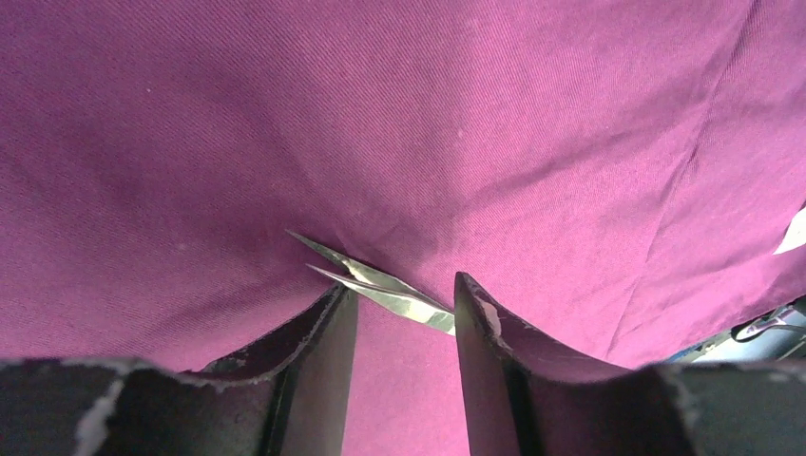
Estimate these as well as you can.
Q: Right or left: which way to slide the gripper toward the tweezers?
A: left
